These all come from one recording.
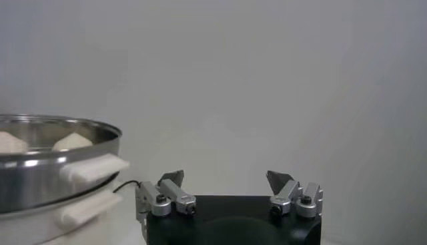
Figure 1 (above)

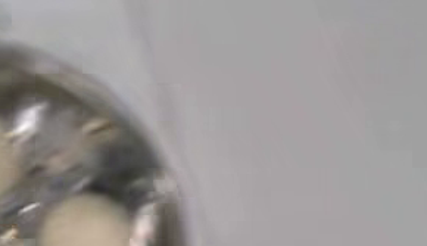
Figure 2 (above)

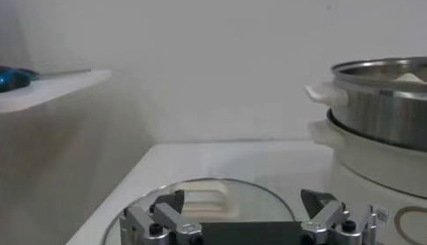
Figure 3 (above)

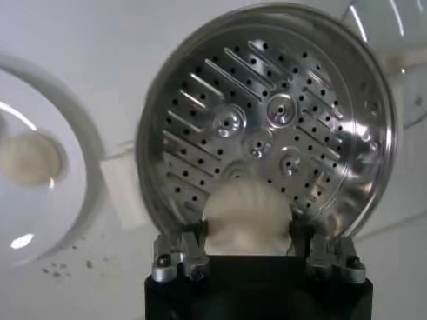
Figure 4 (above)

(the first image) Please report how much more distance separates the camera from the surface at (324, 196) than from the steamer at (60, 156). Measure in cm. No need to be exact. 28 centimeters
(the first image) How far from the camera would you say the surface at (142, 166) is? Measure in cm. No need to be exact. 67 centimeters
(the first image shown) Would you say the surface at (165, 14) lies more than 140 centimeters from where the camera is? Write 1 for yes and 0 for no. 0
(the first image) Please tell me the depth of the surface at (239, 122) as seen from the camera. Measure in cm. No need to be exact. 59 centimeters
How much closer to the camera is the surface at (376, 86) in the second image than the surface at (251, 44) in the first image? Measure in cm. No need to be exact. 10 centimeters
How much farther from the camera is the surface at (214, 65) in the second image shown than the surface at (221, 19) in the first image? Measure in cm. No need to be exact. 11 centimeters
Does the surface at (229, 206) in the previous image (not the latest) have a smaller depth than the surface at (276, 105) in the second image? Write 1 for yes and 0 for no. 1
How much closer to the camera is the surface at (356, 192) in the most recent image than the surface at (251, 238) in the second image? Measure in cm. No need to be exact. 24 centimeters
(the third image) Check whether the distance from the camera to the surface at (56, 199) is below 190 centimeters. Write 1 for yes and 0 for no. 1
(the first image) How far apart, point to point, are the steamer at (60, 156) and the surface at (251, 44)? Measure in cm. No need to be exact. 48 centimeters
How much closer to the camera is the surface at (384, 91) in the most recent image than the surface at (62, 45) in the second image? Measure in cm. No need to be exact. 33 centimeters
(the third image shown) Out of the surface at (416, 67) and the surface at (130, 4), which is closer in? The surface at (416, 67)
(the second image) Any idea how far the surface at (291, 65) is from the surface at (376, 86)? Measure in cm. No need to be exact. 12 centimeters
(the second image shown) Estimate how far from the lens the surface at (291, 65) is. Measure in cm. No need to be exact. 56 centimeters
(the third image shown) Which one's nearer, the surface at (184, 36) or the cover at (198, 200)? The cover at (198, 200)
